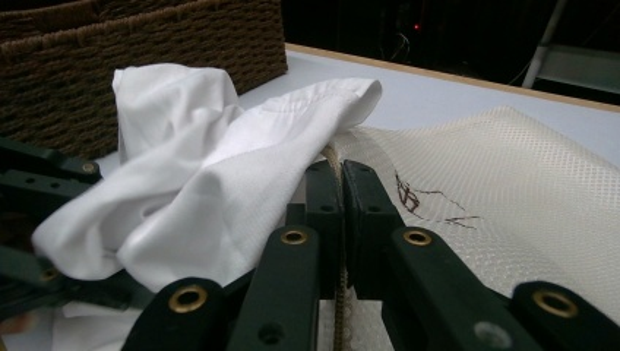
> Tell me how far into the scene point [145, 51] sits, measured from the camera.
roughly 326 millimetres
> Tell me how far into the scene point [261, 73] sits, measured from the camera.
roughly 450 millimetres
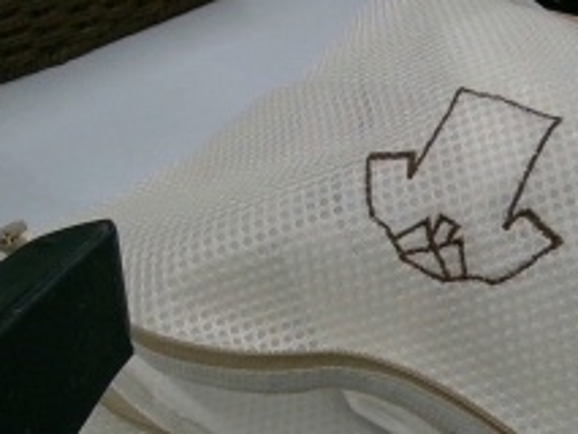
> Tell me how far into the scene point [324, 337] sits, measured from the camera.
roughly 179 millimetres
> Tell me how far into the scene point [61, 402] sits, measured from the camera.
roughly 76 millimetres
